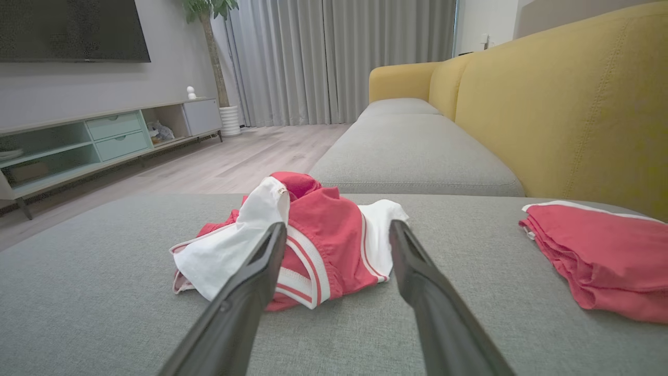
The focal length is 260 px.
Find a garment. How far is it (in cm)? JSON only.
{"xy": [337, 257], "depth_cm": 23.1}
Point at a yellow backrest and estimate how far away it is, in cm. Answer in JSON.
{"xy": [562, 94], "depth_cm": 51.0}
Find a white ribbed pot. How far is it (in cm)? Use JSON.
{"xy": [230, 131], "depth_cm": 322.5}
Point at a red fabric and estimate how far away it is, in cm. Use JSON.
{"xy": [604, 248], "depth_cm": 23.0}
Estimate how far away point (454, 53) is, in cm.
293.9
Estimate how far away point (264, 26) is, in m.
3.324
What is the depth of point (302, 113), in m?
3.701
